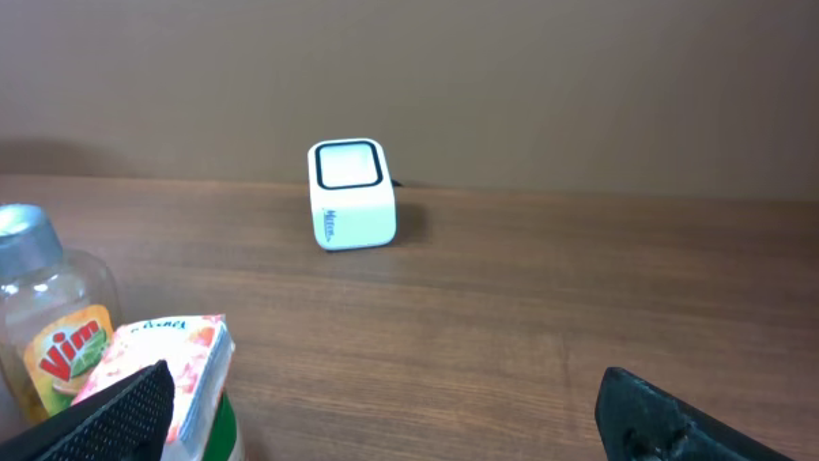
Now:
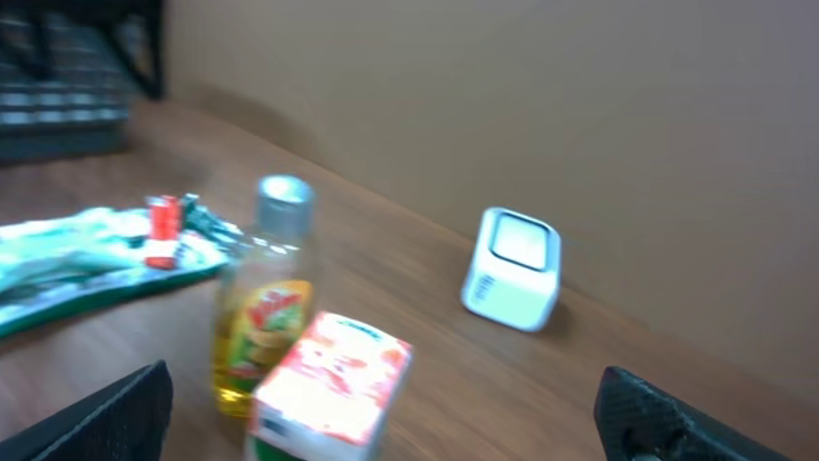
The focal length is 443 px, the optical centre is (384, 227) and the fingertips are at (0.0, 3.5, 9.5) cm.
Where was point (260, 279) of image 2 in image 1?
[34, 327]
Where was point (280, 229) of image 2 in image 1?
[24, 265]
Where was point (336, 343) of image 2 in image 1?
[126, 352]
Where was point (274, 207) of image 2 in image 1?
out of view
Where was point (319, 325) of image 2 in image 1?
[115, 343]
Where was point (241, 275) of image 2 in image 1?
[8, 333]
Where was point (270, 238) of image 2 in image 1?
[17, 280]
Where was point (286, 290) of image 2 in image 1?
[73, 324]
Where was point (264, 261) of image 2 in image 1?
[27, 307]
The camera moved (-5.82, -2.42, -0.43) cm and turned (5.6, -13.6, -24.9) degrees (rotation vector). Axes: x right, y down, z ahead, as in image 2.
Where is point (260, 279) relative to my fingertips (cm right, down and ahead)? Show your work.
Match in image 1: (34, 327)
Lens distortion: small
Corrected for the turn = (34, 327) rotated by (-5.6, 13.6, 24.9) degrees = (159, 238)
Parallax in x = 159 - 260 = -101 px
Pixels from centre = 159 - 384 = -225 px
Depth = (focal length × move right - pixels from centre × move ahead) / parallax = (443 × (-5.82) - (-225) × (-0.43)) / (-101) = (-2578.26 - 96.75) / (-101) = -2675.01 / (-101) = 26.5 cm
Right of the camera = (x - centre x) × depth / focal length = (260 - 384) × 26.5 / 443 = -7.4 cm
Down from the camera = (y - centre y) × depth / focal length = (279 - 227) × 26.5 / 443 = 3.1 cm
From the fingertips = (right, down, depth) - fingertips = (-7.4, 3.1, 26.5) - (0.0, 3.5, 9.5) = (-7.4, -0.4, 17.0) cm
Between the fingers? no
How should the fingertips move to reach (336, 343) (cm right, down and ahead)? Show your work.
Match in image 1: (126, 352)
Lens distortion: small
Corrected for the turn = (126, 352) rotated by (-5.6, 13.6, 24.9) degrees = (212, 293)
Parallax in x = 212 - 336 = -124 px
Pixels from centre = 212 - 384 = -172 px
Depth = (focal length × move right - pixels from centre × move ahead) / parallax = (443 × (-5.82) - (-172) × (-0.43)) / (-124) = (-2578.26 - 73.96) / (-124) = -2652.22 / (-124) = 21.4 cm
Right of the camera = (x - centre x) × depth / focal length = (336 - 384) × 21.4 / 443 = -2.3 cm
Down from the camera = (y - centre y) × depth / focal length = (343 - 227) × 21.4 / 443 = 5.6 cm
From the fingertips = (right, down, depth) - fingertips = (-2.3, 5.6, 21.4) - (0.0, 3.5, 9.5) = (-2.3, 2.1, 11.9) cm
Between the fingers? no
